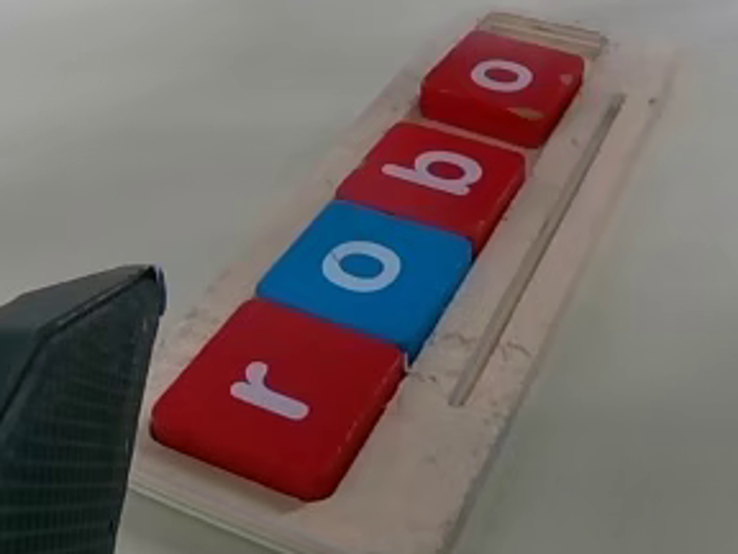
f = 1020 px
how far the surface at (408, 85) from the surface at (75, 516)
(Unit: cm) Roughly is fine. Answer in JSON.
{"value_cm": 18}
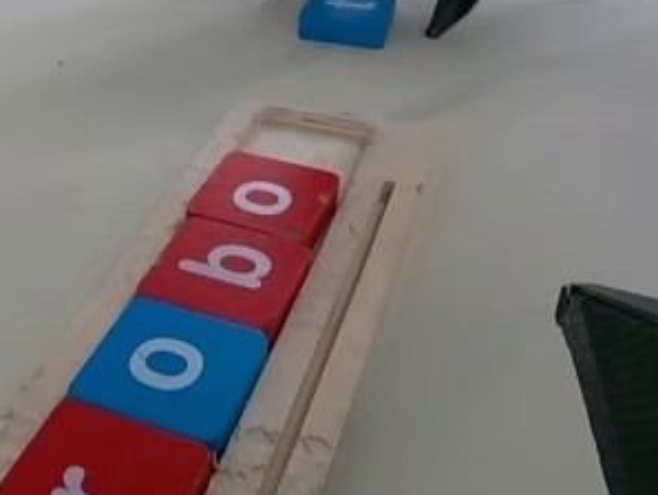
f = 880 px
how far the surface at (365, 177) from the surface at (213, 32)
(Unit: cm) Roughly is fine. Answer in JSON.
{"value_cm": 11}
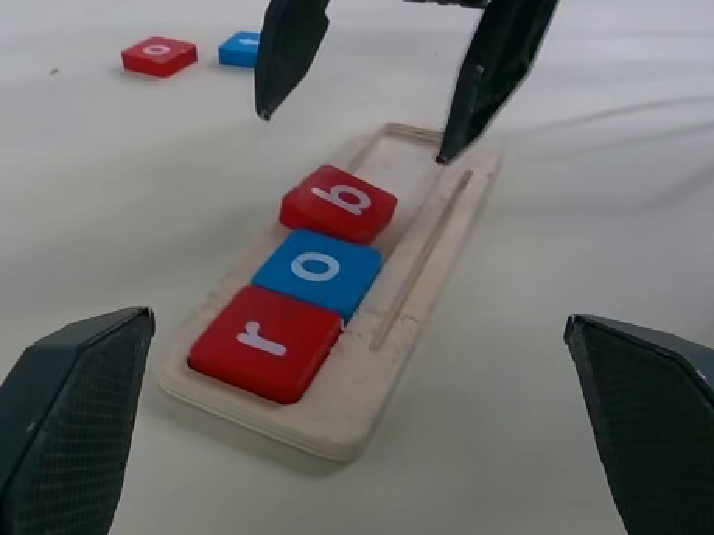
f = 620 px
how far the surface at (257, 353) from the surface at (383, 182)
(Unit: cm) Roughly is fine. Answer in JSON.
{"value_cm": 10}
